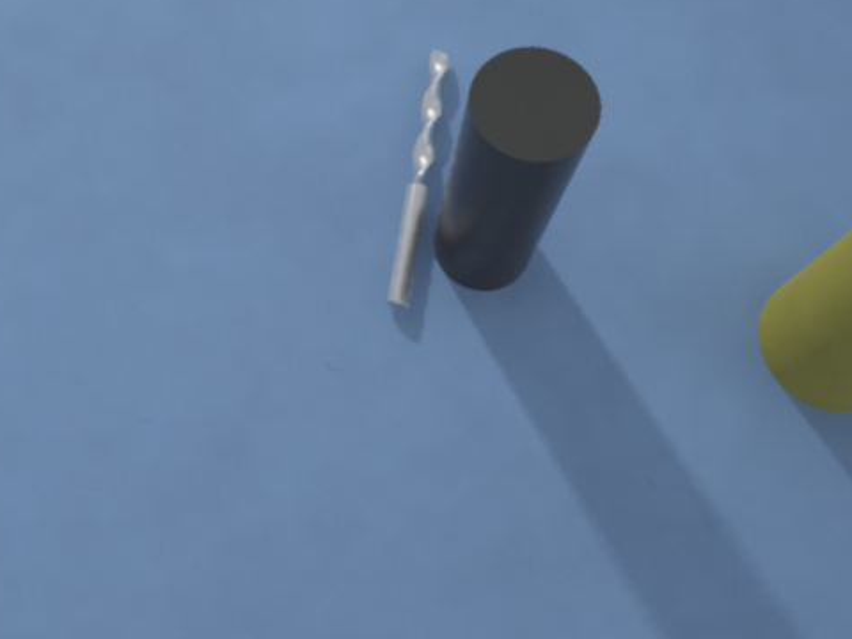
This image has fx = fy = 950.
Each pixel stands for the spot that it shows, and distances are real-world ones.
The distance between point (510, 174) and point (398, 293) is 2.8 inches.
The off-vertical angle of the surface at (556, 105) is 90°.
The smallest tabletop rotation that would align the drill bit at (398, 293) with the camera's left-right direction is 81°.
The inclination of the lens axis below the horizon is 70°.
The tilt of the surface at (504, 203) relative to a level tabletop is 90°.
